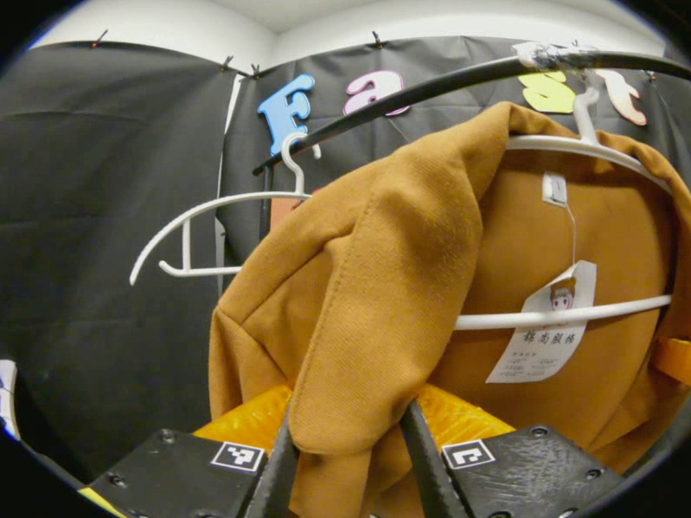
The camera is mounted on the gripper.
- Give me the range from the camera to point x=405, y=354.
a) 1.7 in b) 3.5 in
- b
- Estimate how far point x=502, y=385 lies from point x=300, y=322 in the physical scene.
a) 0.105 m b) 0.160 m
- a
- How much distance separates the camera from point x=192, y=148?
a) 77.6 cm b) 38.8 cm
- a
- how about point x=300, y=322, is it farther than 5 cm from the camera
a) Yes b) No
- a
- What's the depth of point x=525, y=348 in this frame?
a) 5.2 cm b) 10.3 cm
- b
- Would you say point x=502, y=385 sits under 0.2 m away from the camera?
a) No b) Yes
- b
